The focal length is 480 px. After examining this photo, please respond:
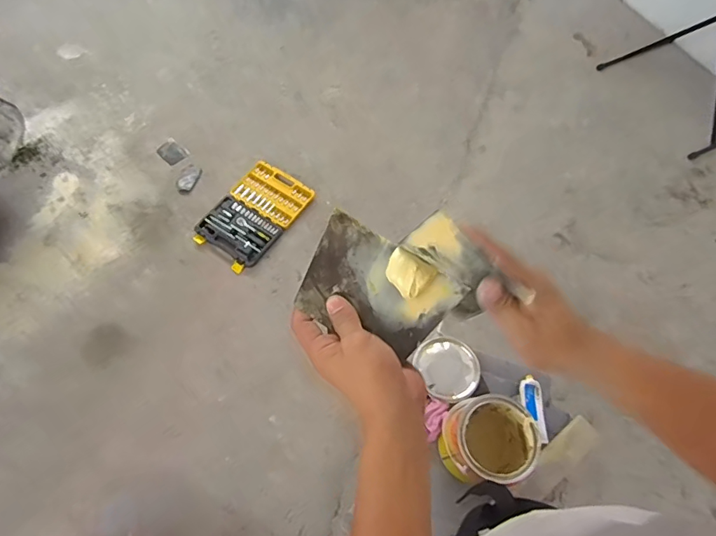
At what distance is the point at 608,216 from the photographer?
176.7 cm

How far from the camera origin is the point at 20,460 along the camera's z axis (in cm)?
145.6

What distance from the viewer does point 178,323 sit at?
5.405 ft

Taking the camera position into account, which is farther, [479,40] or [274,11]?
[274,11]

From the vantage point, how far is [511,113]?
6.903 feet

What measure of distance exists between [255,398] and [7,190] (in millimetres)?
1313

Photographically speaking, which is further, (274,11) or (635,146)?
(274,11)

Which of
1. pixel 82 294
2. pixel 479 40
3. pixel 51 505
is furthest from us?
pixel 479 40

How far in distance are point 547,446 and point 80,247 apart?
1.69 metres

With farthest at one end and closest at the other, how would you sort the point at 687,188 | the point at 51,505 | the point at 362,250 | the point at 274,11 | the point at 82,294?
1. the point at 274,11
2. the point at 687,188
3. the point at 82,294
4. the point at 51,505
5. the point at 362,250

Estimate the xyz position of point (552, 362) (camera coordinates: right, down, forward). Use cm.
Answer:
(15.1, 7.4, 36.9)

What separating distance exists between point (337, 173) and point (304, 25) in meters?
0.92

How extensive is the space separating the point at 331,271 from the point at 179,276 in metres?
1.42

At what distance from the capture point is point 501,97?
2118 mm

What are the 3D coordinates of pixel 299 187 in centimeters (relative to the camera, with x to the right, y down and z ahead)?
(-23.0, -32.0, 187.7)

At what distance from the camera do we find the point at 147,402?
1524 mm

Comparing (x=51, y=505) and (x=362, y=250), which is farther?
(x=51, y=505)

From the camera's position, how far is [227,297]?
65.86 inches

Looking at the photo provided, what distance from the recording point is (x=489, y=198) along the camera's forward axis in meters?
2.01

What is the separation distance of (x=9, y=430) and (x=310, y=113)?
1567 mm

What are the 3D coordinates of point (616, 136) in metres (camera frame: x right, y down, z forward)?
(1.117, -0.568, 2.056)

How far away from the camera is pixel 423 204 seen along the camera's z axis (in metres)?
1.96

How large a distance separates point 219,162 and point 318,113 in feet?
1.54
